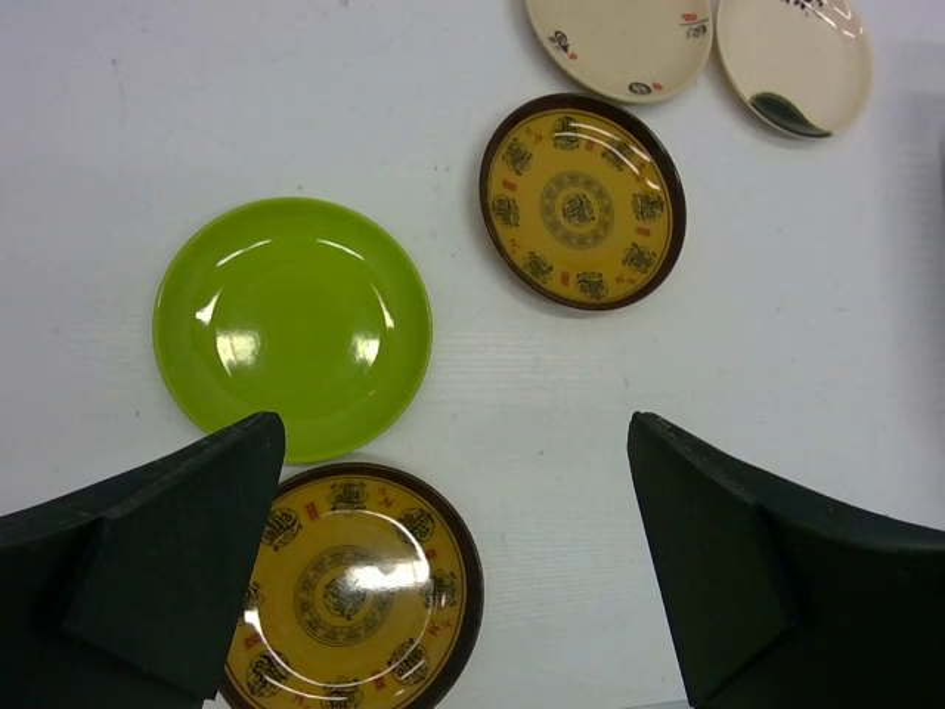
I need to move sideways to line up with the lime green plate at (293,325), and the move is 9.9 cm to the left.
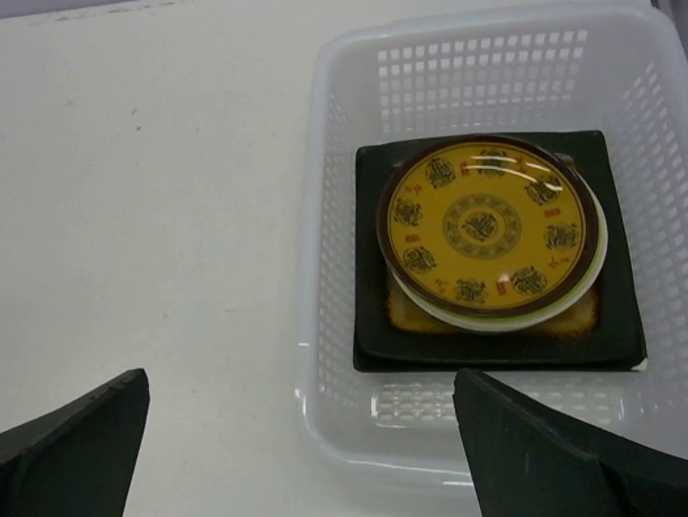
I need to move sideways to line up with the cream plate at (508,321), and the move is 14.2 cm to the right.
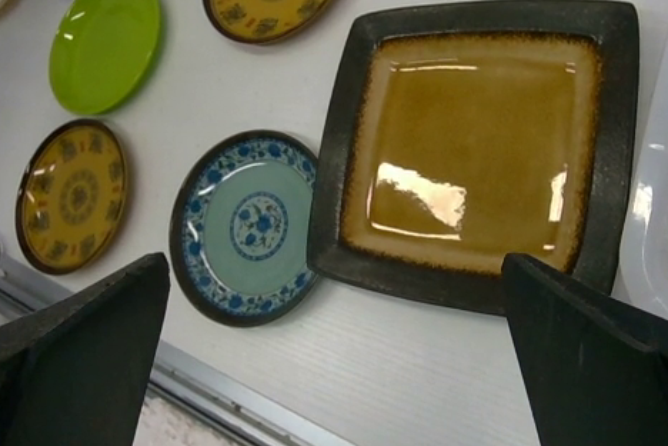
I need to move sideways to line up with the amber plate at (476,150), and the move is 9.2 cm to the right.
